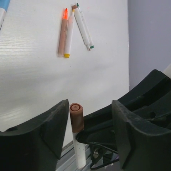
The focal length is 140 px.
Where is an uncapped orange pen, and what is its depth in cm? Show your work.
Location: (63, 32)
Opposite edges: (60, 56), (66, 8)
Span in pixels = √((66 - 60)² + (56 - 8)²) = 48 px
Actual span ≈ 10.6 cm
Distance from the camera = focal length · actual span / span in pixels = 140 · 10.6 / 48 = 30.9 cm
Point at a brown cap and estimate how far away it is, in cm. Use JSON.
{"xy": [76, 117], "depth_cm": 12.8}
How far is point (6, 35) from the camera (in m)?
0.208
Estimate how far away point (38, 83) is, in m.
0.257
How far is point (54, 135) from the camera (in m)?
0.102
